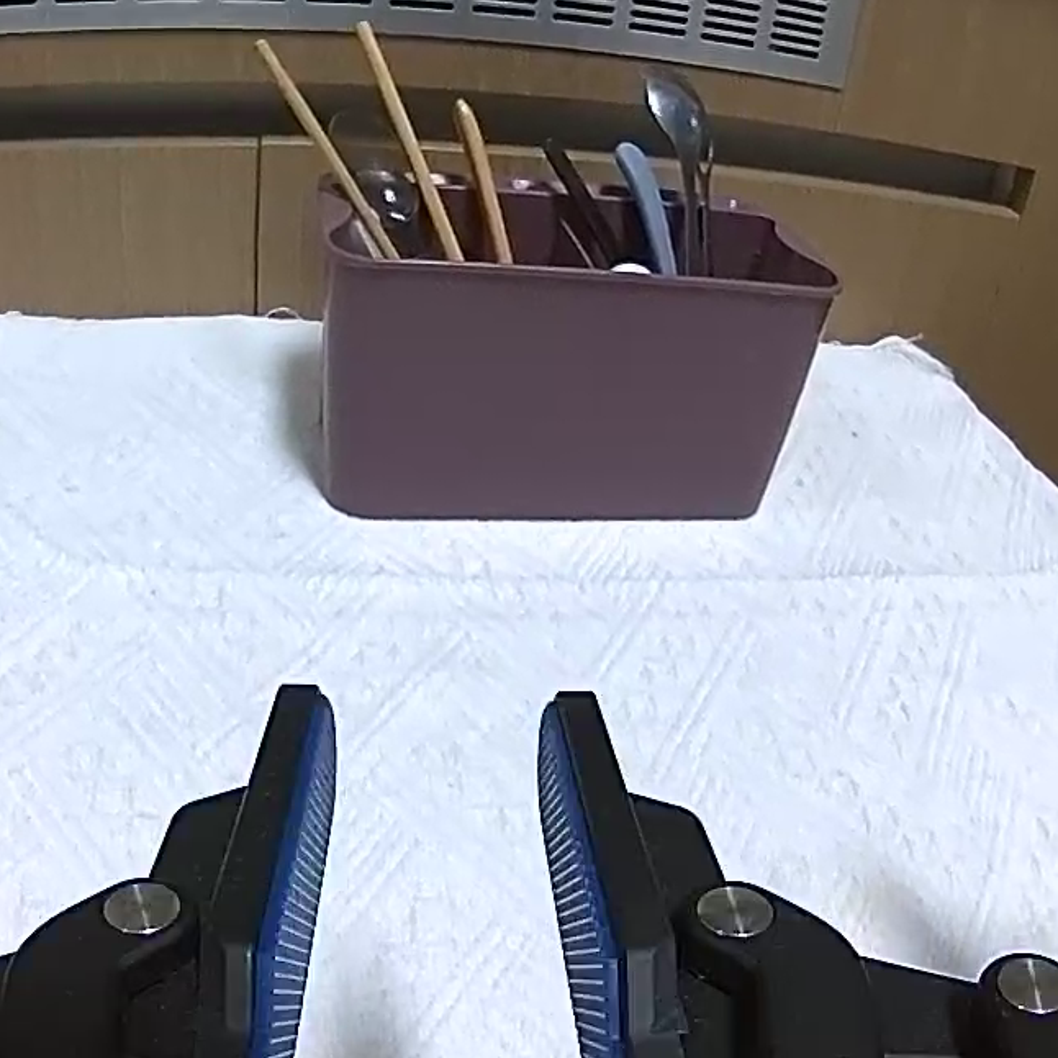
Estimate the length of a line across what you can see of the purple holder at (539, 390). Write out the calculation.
True span ≈ 17.9 cm
Edges: (321, 353), (813, 353)
Apparent span = 813 − 321 = 492 px
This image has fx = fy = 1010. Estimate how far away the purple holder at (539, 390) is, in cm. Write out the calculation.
Distance = focal length × true span / apparent span = 1010 × 17.9 / 492 = 36.7 cm
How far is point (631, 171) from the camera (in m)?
0.383
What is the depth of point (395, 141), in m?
0.467
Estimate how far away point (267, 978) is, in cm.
7.9
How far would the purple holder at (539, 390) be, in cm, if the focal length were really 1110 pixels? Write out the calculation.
Distance = focal length × true span / apparent span = 1110 × 17.9 / 492 = 40.4 cm
